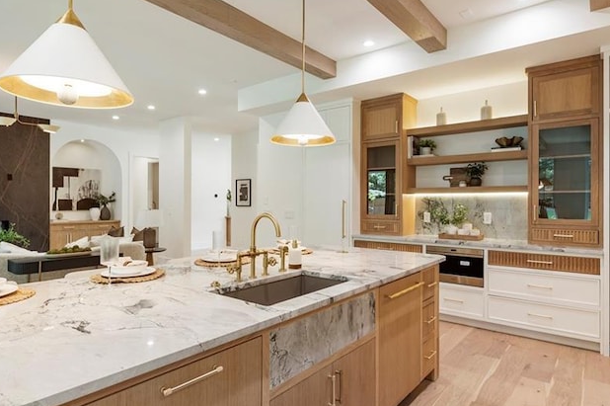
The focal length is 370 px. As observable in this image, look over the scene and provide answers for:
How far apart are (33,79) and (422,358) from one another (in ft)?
8.53

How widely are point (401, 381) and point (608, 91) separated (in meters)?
2.94

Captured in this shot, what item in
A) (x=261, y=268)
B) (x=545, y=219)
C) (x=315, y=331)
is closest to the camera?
(x=315, y=331)

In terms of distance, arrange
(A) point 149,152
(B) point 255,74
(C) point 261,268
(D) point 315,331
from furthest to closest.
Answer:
(A) point 149,152 > (B) point 255,74 > (C) point 261,268 > (D) point 315,331

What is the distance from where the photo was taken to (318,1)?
2.92 m

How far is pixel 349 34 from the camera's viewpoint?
3.50 metres

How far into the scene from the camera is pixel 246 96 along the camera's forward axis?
5063 mm

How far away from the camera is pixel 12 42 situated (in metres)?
3.61

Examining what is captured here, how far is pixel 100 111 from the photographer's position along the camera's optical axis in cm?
619

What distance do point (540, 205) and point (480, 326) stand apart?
4.48ft

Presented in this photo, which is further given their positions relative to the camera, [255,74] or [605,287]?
[255,74]

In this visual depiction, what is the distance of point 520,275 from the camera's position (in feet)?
11.7

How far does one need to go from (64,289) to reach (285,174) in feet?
12.6

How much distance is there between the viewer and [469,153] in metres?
4.29

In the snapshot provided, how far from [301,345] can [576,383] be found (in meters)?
2.42

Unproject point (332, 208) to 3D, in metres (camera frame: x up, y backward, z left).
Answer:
(-0.08, -4.70, -0.35)

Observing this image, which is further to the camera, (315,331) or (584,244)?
(584,244)

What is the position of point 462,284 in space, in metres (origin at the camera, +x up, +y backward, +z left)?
(-0.87, -3.89, -1.67)

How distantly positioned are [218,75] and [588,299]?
176 inches

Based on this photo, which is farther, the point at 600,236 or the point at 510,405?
the point at 600,236

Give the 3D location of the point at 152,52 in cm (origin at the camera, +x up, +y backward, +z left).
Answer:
(158, -381, 160)

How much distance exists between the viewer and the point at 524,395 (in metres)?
2.51

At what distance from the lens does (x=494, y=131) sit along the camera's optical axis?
13.8 ft
